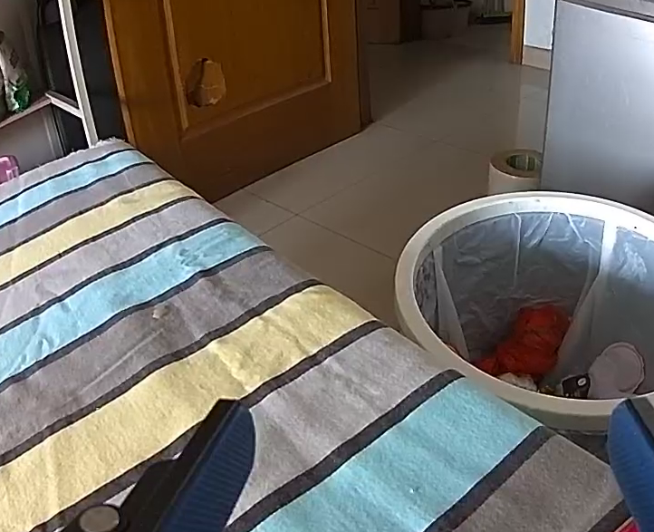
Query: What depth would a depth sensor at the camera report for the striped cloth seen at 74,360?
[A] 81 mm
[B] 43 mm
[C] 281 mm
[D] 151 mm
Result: [C] 281 mm
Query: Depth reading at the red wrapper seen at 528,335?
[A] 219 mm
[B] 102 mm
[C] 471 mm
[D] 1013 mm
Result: [C] 471 mm
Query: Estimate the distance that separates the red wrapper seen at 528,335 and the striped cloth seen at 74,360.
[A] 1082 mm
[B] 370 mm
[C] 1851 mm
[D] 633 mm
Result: [B] 370 mm
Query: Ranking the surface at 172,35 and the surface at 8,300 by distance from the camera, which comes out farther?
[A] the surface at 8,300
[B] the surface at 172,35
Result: [B] the surface at 172,35
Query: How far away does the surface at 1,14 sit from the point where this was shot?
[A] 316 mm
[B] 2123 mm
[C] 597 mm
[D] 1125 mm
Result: [D] 1125 mm
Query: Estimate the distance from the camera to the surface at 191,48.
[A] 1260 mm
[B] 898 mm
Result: [A] 1260 mm
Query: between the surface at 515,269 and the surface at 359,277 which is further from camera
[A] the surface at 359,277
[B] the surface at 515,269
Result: [A] the surface at 359,277
